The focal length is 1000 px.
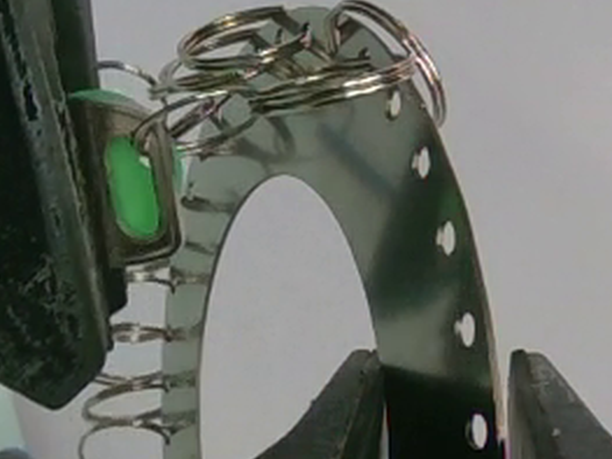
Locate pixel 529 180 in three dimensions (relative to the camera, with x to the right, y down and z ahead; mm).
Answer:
(150, -33, 658)

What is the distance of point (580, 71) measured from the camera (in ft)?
2.169

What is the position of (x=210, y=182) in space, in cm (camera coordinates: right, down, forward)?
(-1.4, -0.7, 16.3)

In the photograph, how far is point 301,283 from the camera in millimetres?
712

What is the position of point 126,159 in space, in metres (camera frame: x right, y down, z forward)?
(-0.026, -0.010, 0.154)

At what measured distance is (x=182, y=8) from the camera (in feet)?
2.565

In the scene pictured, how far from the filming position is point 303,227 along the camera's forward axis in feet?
2.366

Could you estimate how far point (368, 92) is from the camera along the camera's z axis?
5.29 inches

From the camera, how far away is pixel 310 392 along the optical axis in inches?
27.33

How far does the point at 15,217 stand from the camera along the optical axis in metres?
0.140

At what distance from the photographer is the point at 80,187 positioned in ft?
0.474

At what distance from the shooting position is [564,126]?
0.657m

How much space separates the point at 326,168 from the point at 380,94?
0.53 inches
